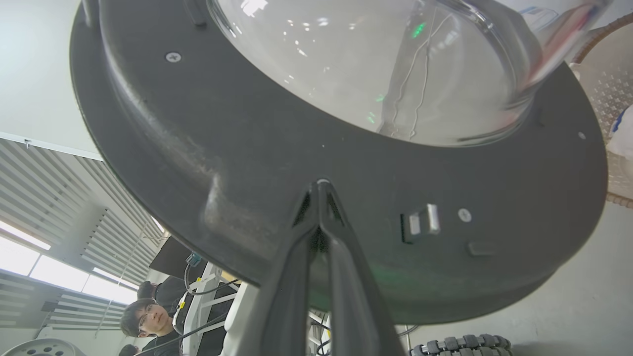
Q1. Please compute the straight-line distance between the spot at pixel <137, 112> and the spot at pixel <578, 327>. Use cm. Roughly is fine.
A1. about 68 centimetres

Q2. The spot at pixel <562, 324> is less than 18 centimetres from camera, true? Yes or no?
A2. no

Q3. What is the depth value of the spot at pixel <137, 112>, in cm? Roughly is fine.
A3. about 14 centimetres

Q4. How much is the distance from the spot at pixel <569, 314> to the spot at pixel <573, 281>, in cm? Roughly is fine.
A4. about 6 centimetres

